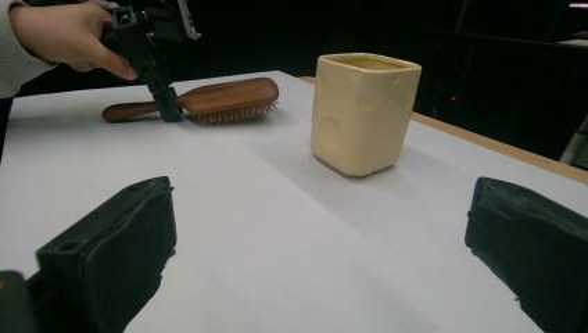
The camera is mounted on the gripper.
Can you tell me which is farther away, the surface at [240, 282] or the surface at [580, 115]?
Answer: the surface at [580, 115]
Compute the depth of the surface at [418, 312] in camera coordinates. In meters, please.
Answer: ~0.180 metres
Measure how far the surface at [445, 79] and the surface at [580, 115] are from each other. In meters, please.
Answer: ~0.725 metres
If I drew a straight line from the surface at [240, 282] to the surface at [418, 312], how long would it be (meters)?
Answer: ~0.111 metres
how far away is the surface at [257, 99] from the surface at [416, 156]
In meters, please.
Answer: ~0.216 metres
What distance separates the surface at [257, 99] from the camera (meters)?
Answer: ~0.402 metres
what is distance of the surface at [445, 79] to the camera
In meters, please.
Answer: ~1.871 metres
